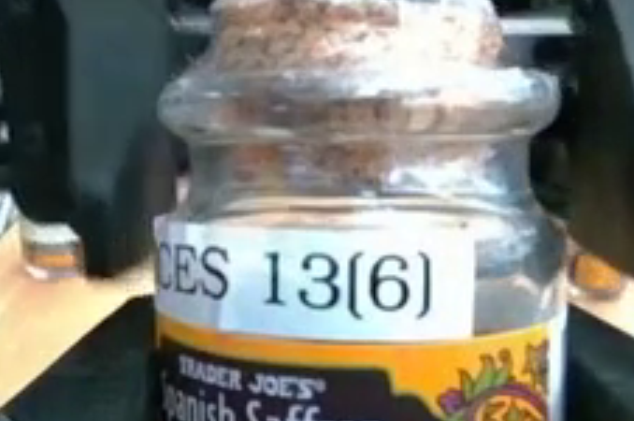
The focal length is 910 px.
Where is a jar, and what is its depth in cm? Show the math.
Pixel: (357, 242)
Opposite edges: (158, 307), (562, 307)
Size in pixels = 562 - 158 = 404 px
Actual size ≈ 3.8 cm
Depth = focal length × actual size / size in pixels = 910 × 3.8 / 404 = 8.6 cm
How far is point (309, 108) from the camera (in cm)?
8.1
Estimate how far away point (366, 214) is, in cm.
8.1
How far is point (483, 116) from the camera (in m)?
0.083
